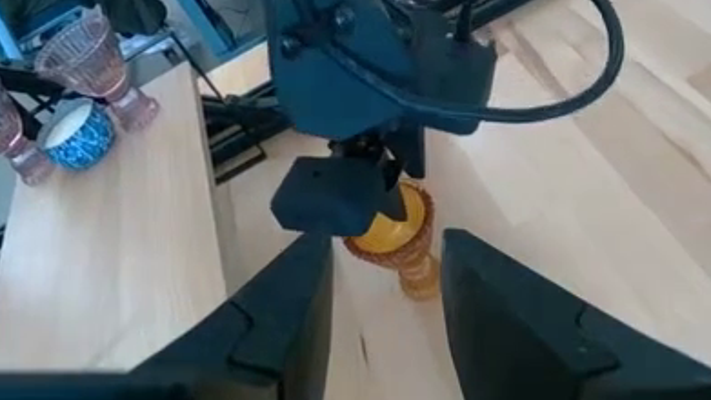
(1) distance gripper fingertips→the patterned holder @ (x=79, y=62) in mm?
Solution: 431 mm.
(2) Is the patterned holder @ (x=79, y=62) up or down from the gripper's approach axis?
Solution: Down.
